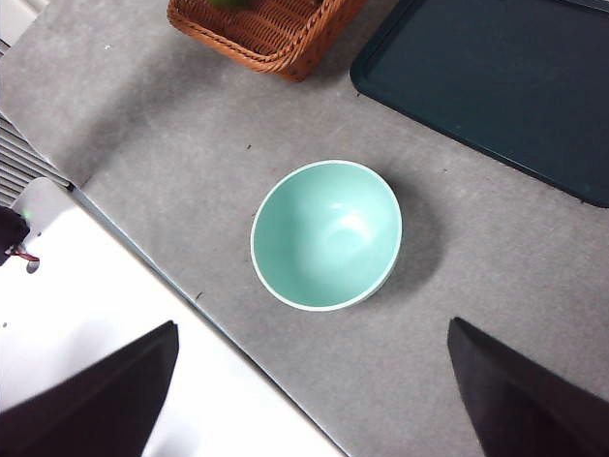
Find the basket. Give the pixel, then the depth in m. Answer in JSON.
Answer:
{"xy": [272, 26], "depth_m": 0.498}

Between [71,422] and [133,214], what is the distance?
437 mm

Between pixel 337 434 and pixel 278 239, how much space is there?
160mm

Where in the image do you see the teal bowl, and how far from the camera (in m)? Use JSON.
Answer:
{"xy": [325, 234], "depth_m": 0.387}

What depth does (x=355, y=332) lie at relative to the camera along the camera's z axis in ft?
1.160

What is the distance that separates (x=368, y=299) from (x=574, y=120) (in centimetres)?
21.7

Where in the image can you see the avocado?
[229,2]

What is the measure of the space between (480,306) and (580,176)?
0.405 ft

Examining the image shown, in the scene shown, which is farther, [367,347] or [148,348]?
[367,347]

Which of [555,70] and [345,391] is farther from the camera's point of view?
[555,70]

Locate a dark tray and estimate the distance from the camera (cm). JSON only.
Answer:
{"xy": [500, 78], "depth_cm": 37.8}

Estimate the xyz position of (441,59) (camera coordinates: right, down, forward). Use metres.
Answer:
(0.129, -0.158, 0.407)

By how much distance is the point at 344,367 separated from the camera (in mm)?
347

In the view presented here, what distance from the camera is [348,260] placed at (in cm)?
37.2

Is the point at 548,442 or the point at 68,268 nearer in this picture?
the point at 548,442

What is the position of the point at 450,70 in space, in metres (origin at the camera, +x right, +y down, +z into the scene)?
(0.134, -0.146, 0.400)

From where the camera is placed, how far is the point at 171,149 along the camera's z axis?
499 mm

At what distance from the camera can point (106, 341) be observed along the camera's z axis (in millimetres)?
440

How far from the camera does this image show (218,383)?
15.02 inches

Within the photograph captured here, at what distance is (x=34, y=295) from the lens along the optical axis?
1.633 ft

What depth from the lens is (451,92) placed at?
391 mm
